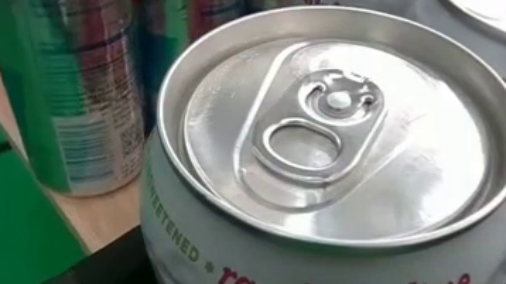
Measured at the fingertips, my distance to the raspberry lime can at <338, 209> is 2 inches.
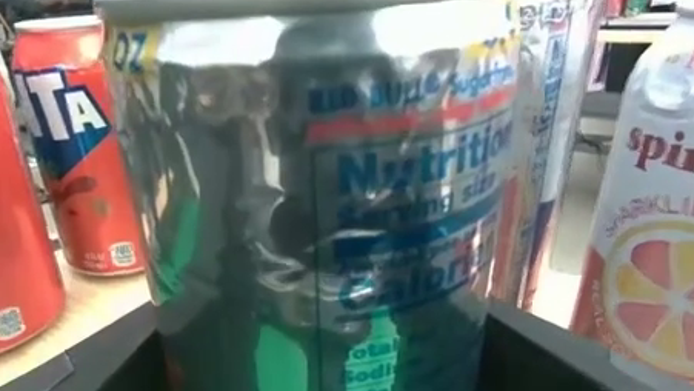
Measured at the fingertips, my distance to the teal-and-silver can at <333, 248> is 2 inches.
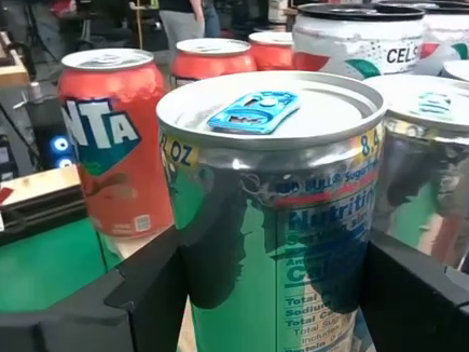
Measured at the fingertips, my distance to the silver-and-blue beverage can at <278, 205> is 2 inches.
